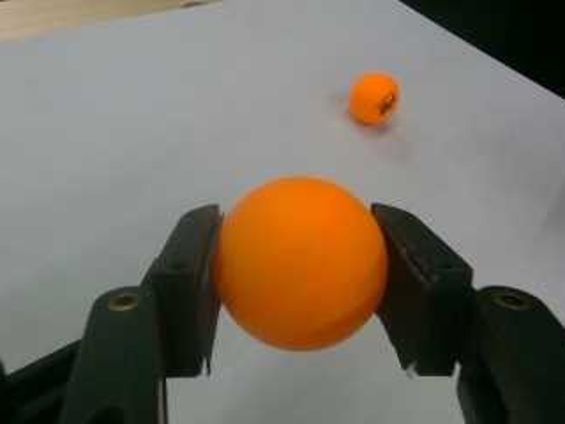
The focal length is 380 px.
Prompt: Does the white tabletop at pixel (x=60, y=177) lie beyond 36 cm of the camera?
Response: no

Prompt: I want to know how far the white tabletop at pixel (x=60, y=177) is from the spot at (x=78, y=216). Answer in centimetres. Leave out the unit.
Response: 3.3

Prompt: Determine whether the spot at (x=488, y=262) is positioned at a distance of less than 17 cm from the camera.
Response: no

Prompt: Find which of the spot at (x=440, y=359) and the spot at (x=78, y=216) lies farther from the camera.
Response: spot at (x=78, y=216)

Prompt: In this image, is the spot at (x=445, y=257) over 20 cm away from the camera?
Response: no

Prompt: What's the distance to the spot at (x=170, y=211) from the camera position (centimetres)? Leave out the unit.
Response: 23.0

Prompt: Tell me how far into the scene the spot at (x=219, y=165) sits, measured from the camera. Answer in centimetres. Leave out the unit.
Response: 26.4

